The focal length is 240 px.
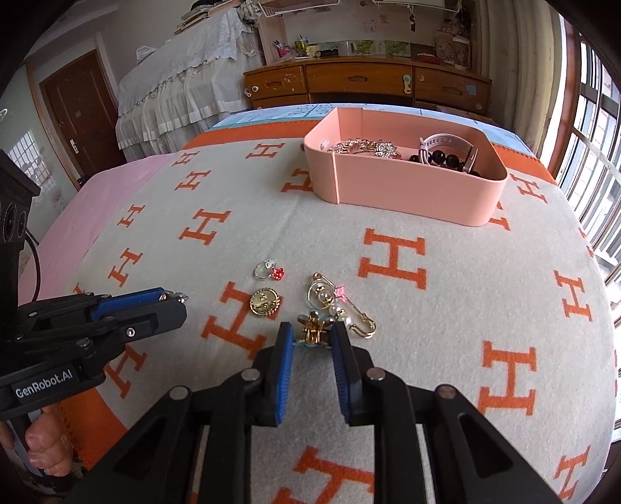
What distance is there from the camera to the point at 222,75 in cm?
91.0

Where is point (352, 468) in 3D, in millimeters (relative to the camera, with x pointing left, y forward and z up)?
(-20, 84, -99)

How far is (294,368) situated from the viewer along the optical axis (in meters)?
0.122

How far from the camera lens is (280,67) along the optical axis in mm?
833

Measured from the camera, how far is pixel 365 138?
25.6 centimetres

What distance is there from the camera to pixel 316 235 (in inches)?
7.03

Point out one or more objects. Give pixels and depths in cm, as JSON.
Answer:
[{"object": "pink box", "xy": [403, 190], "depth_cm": 16.3}, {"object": "blanket", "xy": [446, 310], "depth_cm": 12.6}, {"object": "flower clip", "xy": [310, 329], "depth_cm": 12.5}]

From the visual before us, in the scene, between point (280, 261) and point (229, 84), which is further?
point (229, 84)

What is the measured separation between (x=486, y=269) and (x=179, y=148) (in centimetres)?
174.6

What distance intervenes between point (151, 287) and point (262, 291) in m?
0.112

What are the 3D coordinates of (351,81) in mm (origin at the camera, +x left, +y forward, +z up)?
(-176, 806, 828)

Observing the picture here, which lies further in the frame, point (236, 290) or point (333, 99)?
point (333, 99)

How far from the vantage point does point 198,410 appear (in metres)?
0.060

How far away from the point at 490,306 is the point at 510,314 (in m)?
0.018

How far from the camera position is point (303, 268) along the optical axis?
0.161 meters

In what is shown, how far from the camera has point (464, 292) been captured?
13.0cm

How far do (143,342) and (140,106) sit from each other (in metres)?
2.034

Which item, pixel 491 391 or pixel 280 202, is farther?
pixel 280 202
